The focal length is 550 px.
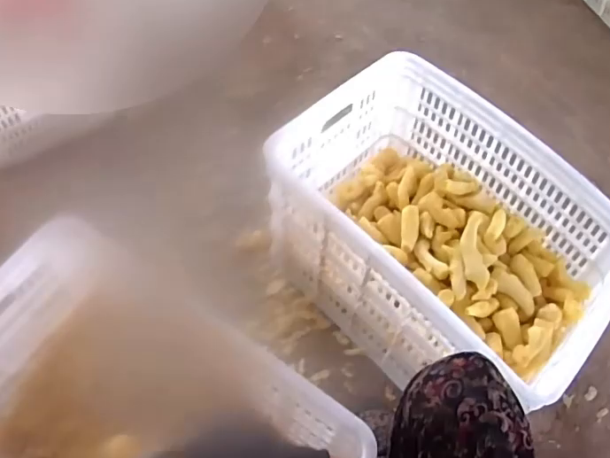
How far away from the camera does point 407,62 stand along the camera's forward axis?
870 millimetres

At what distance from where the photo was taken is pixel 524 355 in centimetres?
75.6

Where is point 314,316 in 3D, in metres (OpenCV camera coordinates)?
(0.017, 0.141, 0.888)

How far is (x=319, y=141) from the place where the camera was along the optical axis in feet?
2.753

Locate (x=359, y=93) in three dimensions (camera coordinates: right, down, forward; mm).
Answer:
(96, -221, 880)

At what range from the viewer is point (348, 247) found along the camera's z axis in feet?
2.449

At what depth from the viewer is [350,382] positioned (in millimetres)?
893

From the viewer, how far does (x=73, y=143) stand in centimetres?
107.9

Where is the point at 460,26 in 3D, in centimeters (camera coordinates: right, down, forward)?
(42.0, -50.6, 128.8)

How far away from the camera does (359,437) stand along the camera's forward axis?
558mm

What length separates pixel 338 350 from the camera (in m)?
0.890

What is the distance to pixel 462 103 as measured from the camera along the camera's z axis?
85.3cm
